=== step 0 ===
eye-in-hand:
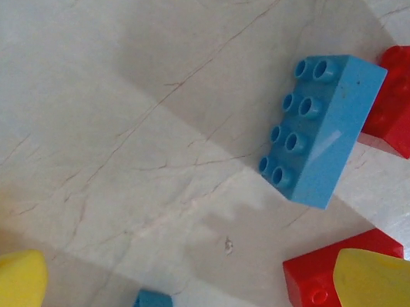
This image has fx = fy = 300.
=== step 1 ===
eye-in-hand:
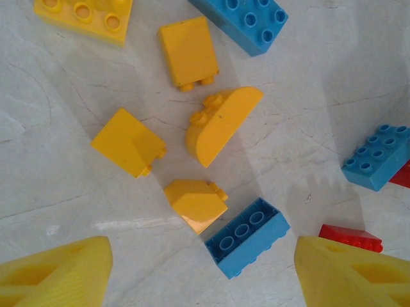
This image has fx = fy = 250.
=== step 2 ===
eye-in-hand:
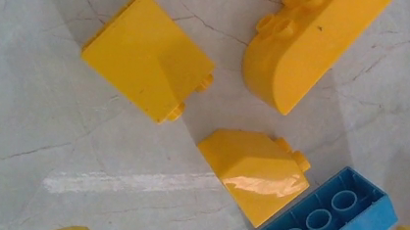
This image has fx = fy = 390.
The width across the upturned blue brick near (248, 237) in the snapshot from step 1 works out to 4 cm.
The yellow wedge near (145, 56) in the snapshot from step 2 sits 14 cm from the camera.
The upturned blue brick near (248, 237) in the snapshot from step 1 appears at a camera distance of 20 cm.
